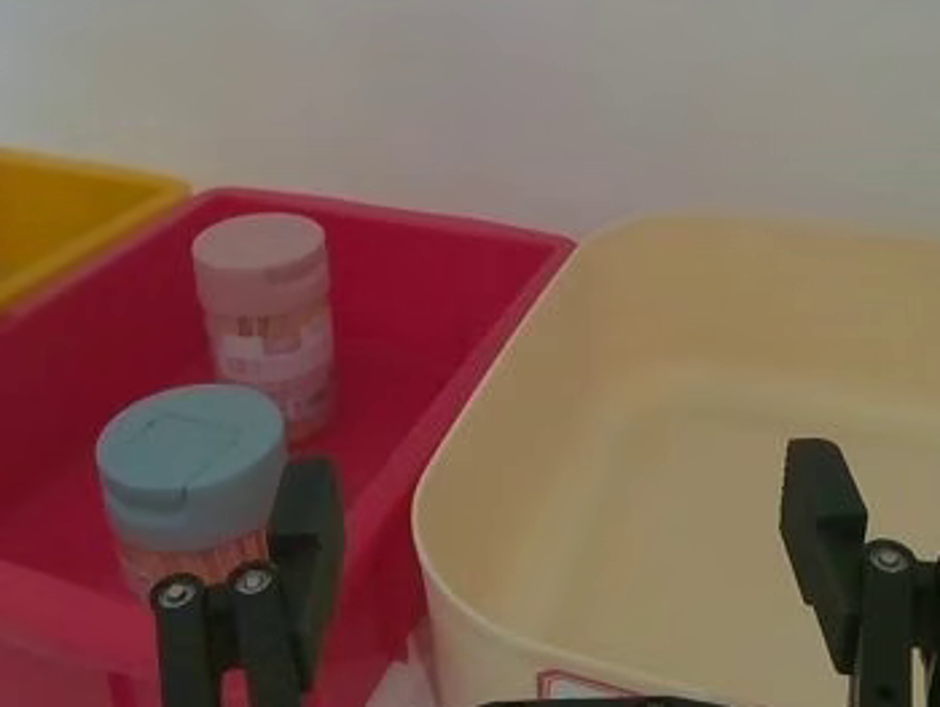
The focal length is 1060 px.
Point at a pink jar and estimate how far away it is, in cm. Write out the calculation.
Position in the image: (261, 264)
Edge pixels: (210, 337), (329, 318)
Size in the image = sqrt((329 - 210)^2 + (337 - 318)^2) = 121 px
True size ≈ 4.5 cm
Depth = focal length * true size / size in the image = 1060 * 4.5 / 121 = 39.4 cm
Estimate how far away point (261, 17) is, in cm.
53.2
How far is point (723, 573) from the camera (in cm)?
35.4
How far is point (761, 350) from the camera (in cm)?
44.6
